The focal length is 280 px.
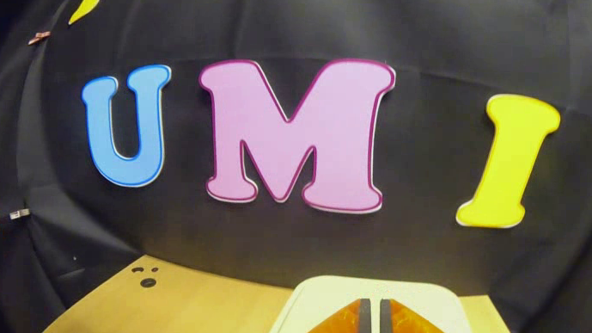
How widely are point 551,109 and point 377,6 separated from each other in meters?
0.377

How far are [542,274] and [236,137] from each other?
0.810m

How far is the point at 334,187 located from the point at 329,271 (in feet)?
0.821

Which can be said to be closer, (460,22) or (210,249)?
(460,22)

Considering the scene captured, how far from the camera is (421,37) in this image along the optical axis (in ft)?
1.221

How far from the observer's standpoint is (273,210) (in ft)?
1.787

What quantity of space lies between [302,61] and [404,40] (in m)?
0.173

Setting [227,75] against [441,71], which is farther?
[227,75]

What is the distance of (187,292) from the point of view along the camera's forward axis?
2.163ft

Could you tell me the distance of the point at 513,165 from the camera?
0.382 meters

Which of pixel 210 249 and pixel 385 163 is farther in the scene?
pixel 210 249

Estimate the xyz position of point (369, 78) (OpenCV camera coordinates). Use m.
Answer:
(0.111, -0.162, 0.413)

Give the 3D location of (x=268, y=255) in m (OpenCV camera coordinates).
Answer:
(-0.073, 0.230, 0.616)

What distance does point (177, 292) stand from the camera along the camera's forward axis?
66.0 centimetres

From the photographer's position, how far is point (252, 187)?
1.744ft

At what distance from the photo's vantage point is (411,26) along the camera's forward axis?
0.372 m

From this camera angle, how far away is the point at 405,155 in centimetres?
43.8

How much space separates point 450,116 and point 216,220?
1.757 feet

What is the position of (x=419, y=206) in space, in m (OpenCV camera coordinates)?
(0.225, 0.083, 0.464)

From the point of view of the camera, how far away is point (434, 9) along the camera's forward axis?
35.1 cm

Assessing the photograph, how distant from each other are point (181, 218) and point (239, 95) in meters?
0.364
